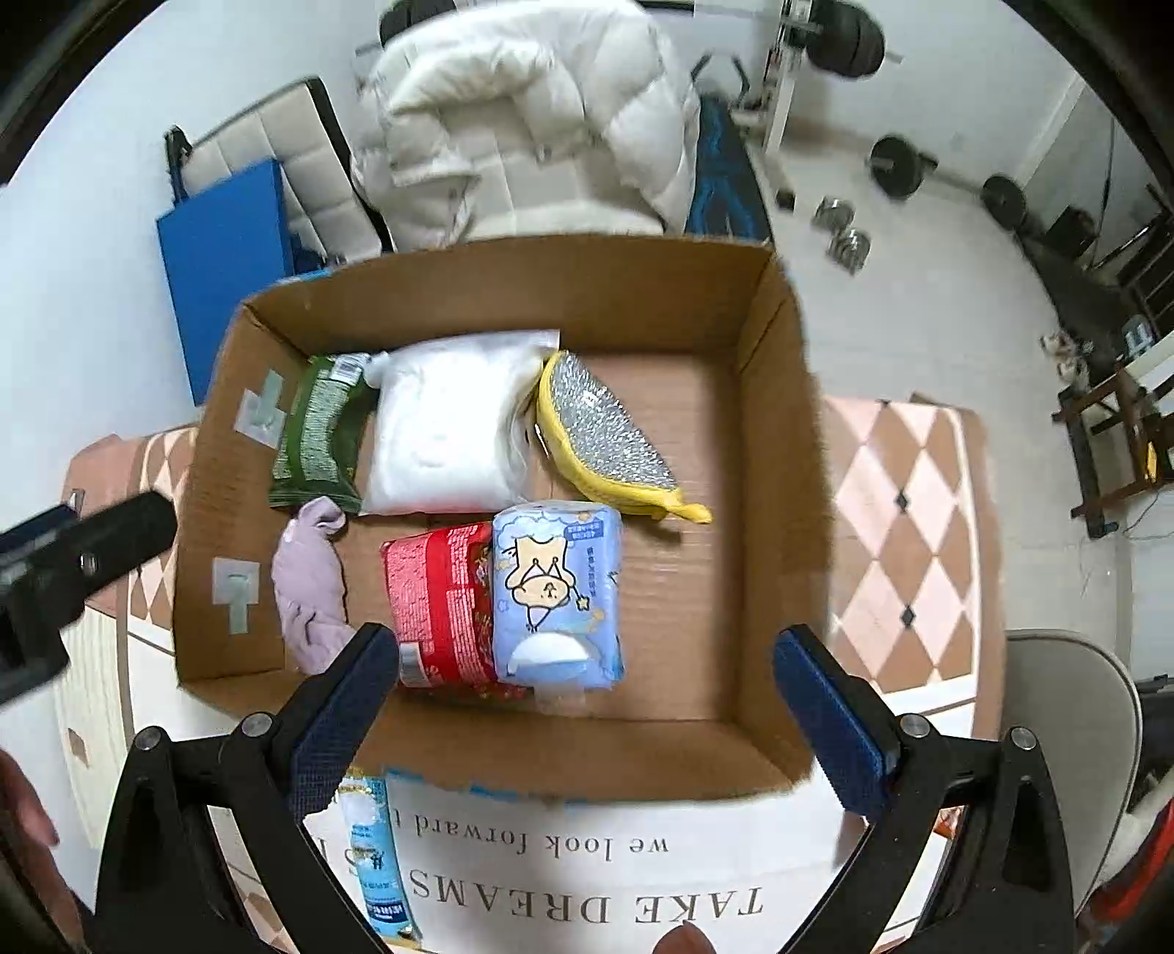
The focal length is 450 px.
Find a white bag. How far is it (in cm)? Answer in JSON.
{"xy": [448, 426], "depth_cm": 23.9}
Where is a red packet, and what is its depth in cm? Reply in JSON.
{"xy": [437, 595], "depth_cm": 23.9}
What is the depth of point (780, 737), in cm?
17.3
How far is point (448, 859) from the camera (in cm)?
23.4
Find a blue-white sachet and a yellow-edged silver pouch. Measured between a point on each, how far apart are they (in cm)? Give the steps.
Blue-white sachet: at (375, 852), depth ≈ 22.4 cm
Yellow-edged silver pouch: at (602, 434), depth ≈ 24.9 cm
Offset across the image ≈ 33.0 cm
Depth offset = 24.9 - 22.4 = 2.5 cm
Distance = √(offset across the image² + depth offset²) = √(33.0² + 2.5²) = 33.1 cm
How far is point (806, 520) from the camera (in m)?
0.178
